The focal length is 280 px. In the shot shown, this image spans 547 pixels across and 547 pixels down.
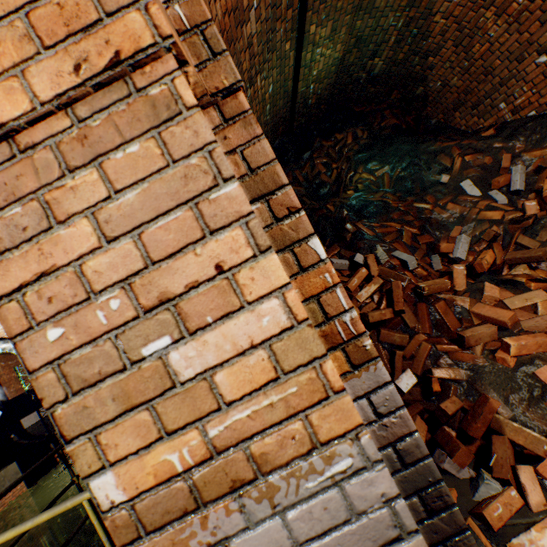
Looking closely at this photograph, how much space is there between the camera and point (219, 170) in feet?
2.14

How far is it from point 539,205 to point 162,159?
461cm

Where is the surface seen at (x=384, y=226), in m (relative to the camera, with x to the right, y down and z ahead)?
(1.47, -0.62, 3.67)

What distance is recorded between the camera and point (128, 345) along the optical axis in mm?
657

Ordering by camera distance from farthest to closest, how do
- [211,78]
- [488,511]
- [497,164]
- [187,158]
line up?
1. [497,164]
2. [488,511]
3. [211,78]
4. [187,158]

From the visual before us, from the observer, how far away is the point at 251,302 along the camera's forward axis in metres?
0.65

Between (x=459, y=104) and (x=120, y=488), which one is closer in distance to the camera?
(x=120, y=488)

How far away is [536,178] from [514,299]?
7.37 feet

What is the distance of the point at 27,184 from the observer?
0.66 m

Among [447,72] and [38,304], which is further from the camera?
[447,72]

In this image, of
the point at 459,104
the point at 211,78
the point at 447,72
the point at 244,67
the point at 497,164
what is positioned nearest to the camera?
the point at 211,78

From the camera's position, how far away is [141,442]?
0.66 m

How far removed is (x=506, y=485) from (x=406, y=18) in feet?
18.4

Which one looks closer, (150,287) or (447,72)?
(150,287)

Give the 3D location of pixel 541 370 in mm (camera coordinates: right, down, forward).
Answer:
(1927, 699, 1991)

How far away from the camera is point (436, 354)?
2295 mm

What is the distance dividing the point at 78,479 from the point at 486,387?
4.01 meters

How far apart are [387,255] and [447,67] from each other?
3.89 m

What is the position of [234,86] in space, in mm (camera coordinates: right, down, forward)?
(-127, -610, 905)

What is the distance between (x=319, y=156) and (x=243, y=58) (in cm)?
318

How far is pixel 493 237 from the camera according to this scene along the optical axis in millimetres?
3311

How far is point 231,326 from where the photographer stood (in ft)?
2.14

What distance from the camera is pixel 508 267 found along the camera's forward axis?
3082mm
